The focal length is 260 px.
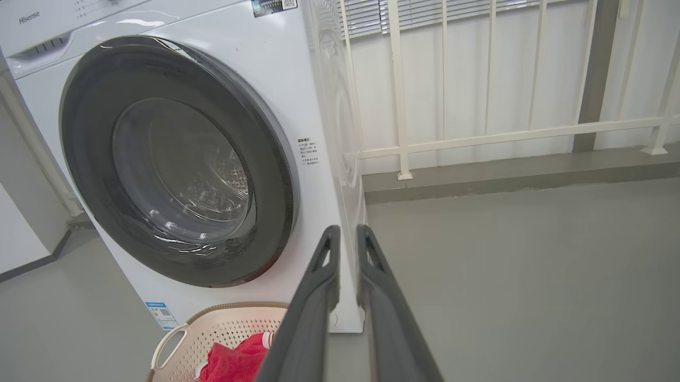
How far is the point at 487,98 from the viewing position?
1220 millimetres

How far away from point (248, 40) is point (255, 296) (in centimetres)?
53.7

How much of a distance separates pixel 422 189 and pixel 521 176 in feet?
1.471

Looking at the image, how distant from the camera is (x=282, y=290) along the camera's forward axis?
0.615 meters

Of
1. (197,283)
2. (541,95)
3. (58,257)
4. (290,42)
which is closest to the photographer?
(290,42)

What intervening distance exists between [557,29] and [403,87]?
727 mm

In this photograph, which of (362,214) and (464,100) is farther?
(464,100)

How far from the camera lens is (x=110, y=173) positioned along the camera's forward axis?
1.771 feet

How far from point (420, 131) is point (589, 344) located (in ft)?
3.681

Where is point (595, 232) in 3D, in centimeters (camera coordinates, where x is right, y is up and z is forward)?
(88.8, -6.6, 85.3)

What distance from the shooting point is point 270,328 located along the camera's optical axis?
2.127ft

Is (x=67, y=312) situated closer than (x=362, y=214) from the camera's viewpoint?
No

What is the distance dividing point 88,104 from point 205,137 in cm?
20.1

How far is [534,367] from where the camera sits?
0.521m

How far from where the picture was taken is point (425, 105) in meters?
1.328

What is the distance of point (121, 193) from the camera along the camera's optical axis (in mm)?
561

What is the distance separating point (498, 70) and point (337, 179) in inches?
47.42

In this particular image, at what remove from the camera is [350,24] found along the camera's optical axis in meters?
1.241

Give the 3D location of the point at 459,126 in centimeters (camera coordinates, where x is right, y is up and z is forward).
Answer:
(64.0, 45.4, 134.2)

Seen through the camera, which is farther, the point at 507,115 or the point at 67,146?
the point at 507,115

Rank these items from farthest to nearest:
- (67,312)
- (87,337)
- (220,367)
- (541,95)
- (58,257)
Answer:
(58,257), (541,95), (67,312), (87,337), (220,367)

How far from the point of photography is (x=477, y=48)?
1185mm

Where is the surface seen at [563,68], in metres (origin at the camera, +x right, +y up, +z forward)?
(1.065, 0.677, 1.160)
